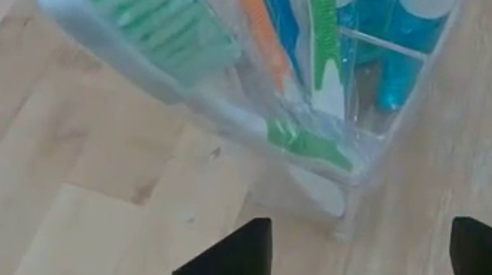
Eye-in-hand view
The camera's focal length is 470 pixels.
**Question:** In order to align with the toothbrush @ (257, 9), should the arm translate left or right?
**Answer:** left

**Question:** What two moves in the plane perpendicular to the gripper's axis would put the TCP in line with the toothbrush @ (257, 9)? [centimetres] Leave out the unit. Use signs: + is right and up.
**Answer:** (-3.2, 4.7)

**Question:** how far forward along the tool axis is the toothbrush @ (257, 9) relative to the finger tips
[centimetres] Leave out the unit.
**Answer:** 8.0

